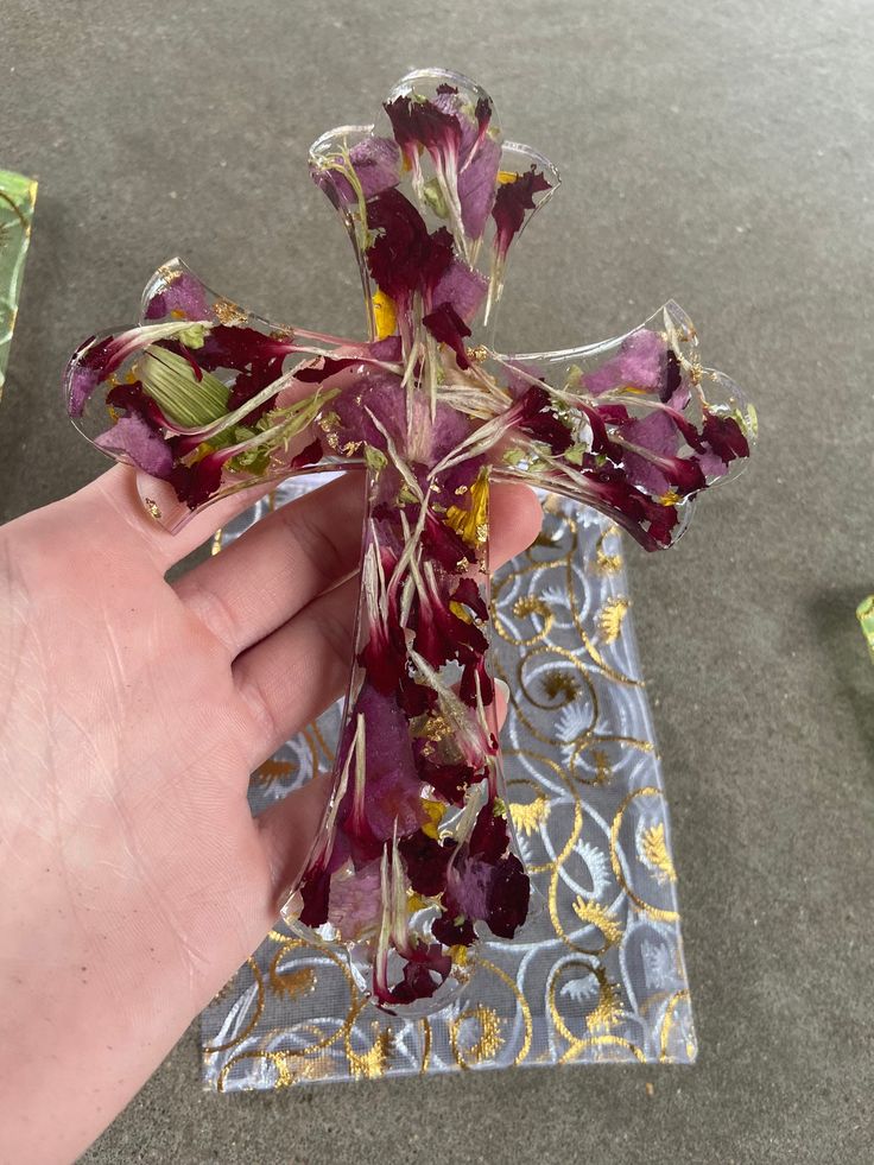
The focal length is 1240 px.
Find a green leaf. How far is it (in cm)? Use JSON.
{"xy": [182, 388], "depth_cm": 22.1}
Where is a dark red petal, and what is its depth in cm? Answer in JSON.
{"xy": [239, 348], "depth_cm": 22.3}
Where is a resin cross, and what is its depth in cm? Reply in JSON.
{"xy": [423, 498], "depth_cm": 22.7}
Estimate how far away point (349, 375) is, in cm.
23.2
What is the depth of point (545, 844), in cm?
29.4
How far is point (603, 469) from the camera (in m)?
0.235
